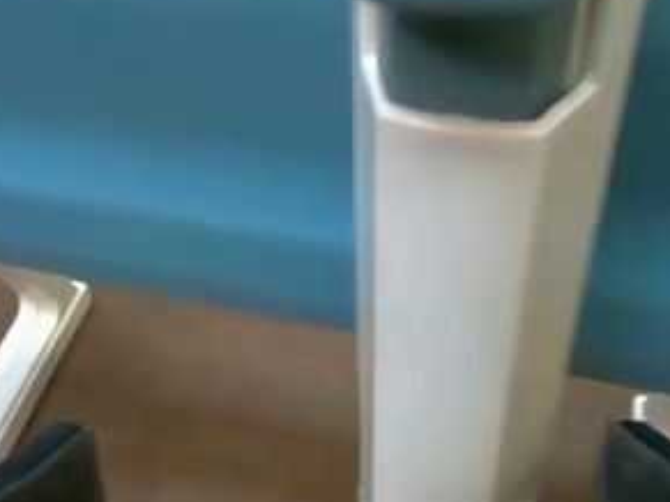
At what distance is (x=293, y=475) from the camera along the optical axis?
0.327 metres

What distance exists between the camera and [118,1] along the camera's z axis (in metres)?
0.098

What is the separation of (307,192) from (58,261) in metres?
0.052

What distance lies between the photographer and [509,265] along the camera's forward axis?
2.82 inches

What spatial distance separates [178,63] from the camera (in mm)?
101

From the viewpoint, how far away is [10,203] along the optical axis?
0.128m

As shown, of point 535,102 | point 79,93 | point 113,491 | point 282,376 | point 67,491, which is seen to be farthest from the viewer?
point 282,376

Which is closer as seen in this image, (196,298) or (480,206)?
(480,206)

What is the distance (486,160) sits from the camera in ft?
0.216

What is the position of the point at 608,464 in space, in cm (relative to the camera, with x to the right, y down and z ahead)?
(3.5, 2.7, 9.6)

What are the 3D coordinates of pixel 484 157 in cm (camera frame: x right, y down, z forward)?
(1.3, -0.8, 6.6)

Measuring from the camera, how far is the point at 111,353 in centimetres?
37.2

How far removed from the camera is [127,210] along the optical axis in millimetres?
121

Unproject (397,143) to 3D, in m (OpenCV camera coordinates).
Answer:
(0.006, -0.010, 0.067)

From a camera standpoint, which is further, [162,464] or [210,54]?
[162,464]

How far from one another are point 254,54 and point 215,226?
1.22 inches

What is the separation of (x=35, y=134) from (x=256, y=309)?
0.045 meters

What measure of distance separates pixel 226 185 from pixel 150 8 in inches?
1.09

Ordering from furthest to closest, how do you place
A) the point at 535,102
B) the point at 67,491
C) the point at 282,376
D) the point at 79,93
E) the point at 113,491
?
the point at 282,376 > the point at 113,491 > the point at 79,93 > the point at 67,491 > the point at 535,102

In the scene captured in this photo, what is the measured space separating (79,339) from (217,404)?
3.24 inches

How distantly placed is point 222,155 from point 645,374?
0.224ft

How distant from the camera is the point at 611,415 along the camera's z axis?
0.332 meters

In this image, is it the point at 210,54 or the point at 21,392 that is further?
the point at 21,392
